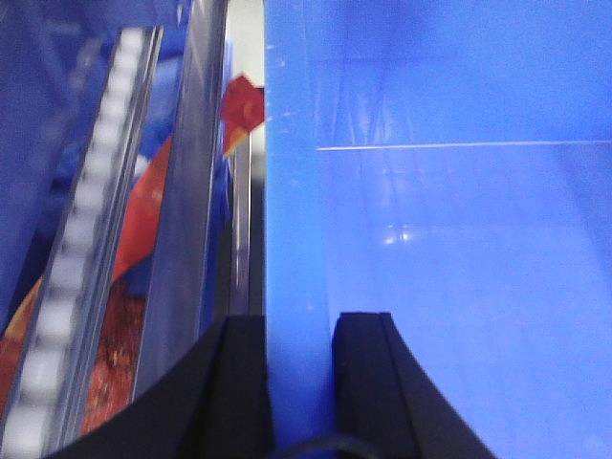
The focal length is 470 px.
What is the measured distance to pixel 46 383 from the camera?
321 millimetres

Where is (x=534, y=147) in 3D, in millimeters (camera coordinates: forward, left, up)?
(337, -169, 42)

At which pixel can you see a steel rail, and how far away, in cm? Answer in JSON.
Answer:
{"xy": [192, 211], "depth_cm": 34.9}

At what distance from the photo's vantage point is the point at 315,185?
11.8 centimetres

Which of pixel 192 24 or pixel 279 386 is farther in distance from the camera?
pixel 192 24

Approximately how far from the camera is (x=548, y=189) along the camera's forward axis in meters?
0.325

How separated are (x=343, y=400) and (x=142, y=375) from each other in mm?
211

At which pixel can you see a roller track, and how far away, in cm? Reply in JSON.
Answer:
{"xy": [87, 220], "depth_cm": 40.3}

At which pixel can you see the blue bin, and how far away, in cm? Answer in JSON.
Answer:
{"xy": [297, 172], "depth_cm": 12.0}

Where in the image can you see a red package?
(144, 240)

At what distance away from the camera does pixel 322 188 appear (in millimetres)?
330

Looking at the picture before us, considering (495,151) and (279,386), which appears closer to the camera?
(279,386)

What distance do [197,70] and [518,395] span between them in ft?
1.129

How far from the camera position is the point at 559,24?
0.836 ft

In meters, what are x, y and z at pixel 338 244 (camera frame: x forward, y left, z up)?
(0.307, -0.029, -0.024)

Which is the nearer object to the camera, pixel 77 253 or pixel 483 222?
pixel 483 222

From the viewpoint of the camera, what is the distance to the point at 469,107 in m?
0.302

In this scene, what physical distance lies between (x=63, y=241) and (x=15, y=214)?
0.204 ft

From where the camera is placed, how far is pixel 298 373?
0.097 m

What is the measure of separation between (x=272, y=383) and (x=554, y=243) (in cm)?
27.5

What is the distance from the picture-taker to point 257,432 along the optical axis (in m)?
0.077
